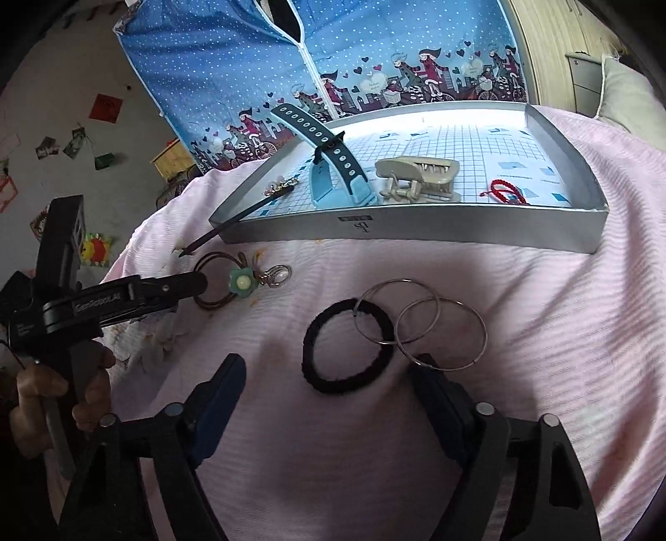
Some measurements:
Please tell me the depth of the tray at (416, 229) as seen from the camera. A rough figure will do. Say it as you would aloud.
six inches
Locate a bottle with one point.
no bottle in view
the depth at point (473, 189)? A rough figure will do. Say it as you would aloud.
six inches
